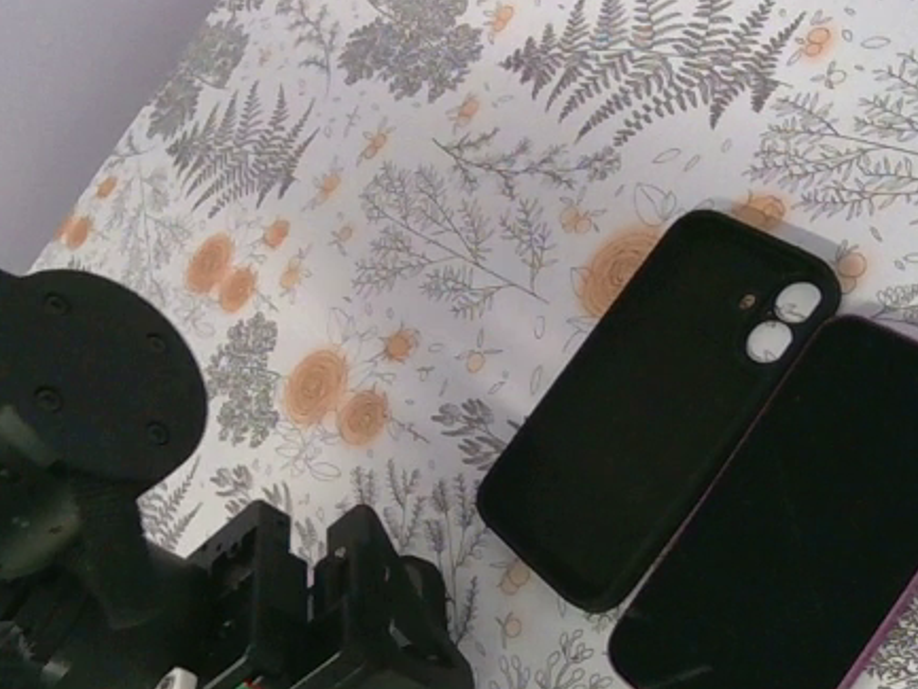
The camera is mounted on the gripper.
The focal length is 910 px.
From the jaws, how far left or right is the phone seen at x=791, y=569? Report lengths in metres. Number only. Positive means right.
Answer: 0.092
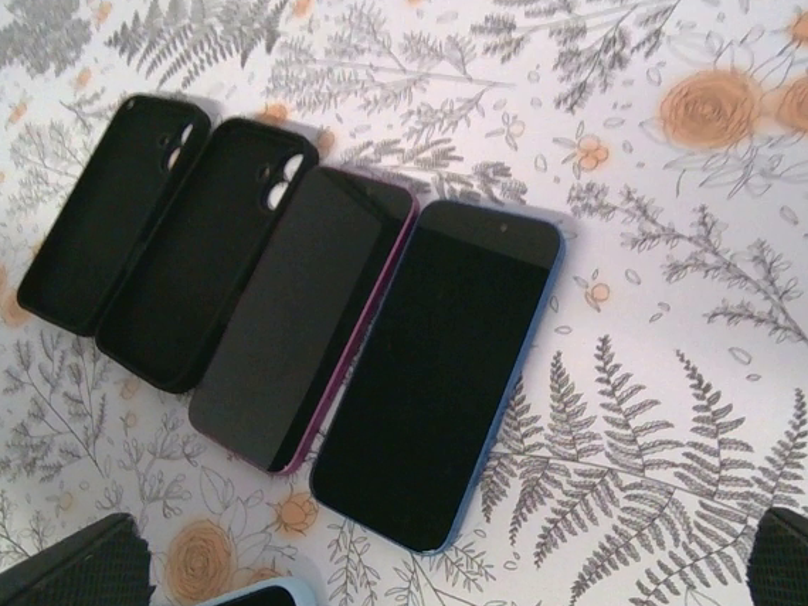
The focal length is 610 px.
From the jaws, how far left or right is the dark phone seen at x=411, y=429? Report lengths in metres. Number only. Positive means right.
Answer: -0.018
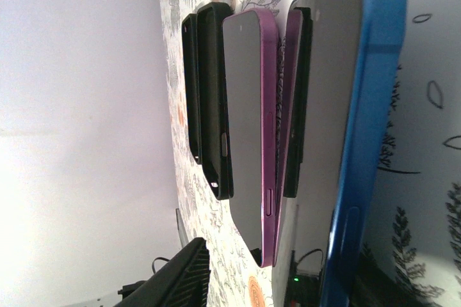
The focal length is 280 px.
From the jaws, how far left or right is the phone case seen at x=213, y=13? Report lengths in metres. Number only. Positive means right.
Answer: -0.044
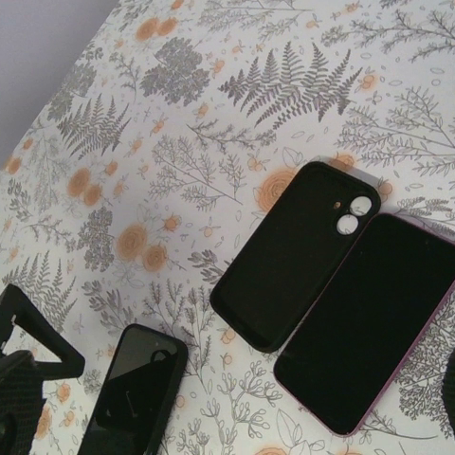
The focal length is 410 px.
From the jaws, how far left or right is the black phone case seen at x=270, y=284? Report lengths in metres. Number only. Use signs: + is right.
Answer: 0.019
